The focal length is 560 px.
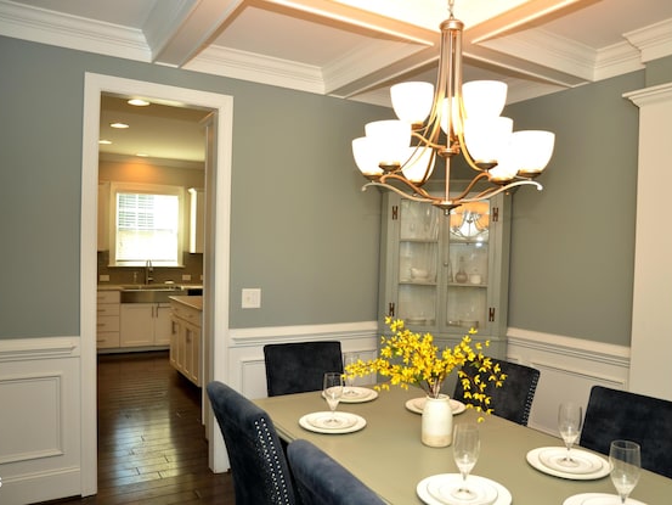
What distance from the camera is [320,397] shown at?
263cm

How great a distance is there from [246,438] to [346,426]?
0.54 m

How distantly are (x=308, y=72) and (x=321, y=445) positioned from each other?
2527 millimetres

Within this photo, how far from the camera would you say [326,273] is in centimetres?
387

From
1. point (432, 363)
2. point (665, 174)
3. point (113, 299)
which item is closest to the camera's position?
point (432, 363)

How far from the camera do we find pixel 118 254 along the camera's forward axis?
7905 millimetres

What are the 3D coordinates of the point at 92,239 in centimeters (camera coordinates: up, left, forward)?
(7, 134, 316)

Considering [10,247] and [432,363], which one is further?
[10,247]

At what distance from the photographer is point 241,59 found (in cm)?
347

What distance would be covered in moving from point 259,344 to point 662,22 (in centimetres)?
291

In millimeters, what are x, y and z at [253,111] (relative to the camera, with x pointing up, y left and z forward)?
(890, 521, 3572)

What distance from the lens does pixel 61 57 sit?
305cm

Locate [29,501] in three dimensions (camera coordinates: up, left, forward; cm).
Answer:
(-132, 162, 304)

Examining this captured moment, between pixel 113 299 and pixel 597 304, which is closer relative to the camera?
pixel 597 304

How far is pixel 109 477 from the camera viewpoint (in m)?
3.47

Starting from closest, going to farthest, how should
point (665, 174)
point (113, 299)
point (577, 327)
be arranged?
1. point (665, 174)
2. point (577, 327)
3. point (113, 299)

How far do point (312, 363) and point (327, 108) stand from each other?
1.78 m

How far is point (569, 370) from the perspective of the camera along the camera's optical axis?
11.4 feet

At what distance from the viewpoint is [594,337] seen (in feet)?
11.0

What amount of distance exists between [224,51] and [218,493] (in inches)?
102

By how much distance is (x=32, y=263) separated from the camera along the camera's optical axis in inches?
119

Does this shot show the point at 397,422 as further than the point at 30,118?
No

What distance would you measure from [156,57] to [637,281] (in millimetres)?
2918
